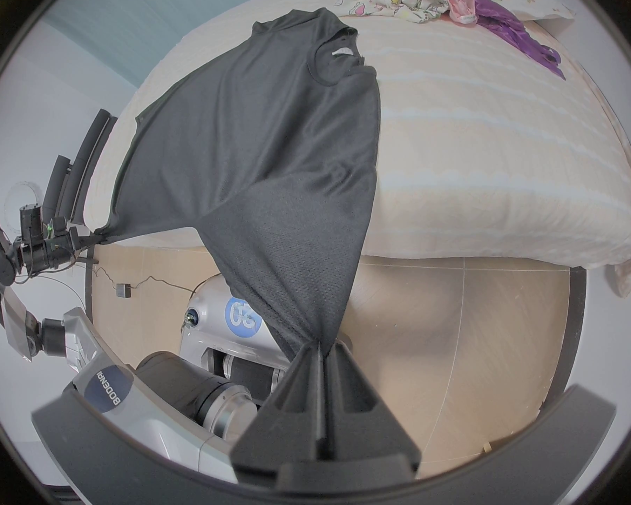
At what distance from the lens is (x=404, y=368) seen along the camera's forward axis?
19.01 inches

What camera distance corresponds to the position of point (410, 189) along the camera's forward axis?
0.506ft

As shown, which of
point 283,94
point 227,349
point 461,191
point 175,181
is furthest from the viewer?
point 227,349

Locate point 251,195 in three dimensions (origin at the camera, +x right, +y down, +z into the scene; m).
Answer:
(-0.059, -0.052, 0.159)

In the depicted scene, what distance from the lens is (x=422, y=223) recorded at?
0.601 feet

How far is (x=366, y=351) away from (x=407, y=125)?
22.93 inches

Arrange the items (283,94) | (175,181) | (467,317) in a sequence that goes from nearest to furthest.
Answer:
1. (283,94)
2. (175,181)
3. (467,317)

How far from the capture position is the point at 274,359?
330 millimetres

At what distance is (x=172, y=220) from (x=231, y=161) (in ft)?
0.40

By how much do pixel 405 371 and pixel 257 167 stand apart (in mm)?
657

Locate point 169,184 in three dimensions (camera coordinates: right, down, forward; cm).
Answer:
(-20.7, -9.4, 20.5)

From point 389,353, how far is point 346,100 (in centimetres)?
62.2

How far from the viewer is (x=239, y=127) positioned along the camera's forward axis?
0.18 meters

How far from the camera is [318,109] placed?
0.16 m

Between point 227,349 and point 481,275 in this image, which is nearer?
point 227,349

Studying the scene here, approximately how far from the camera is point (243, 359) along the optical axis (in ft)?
1.18

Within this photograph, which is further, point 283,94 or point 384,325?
point 384,325

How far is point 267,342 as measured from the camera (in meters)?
0.34

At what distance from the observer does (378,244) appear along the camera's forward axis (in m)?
0.25

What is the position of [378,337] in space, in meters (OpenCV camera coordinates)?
(0.196, 0.266, 0.517)

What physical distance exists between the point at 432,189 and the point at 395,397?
2.117 ft

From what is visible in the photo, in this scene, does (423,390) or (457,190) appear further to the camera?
(423,390)

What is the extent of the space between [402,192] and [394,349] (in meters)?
0.52
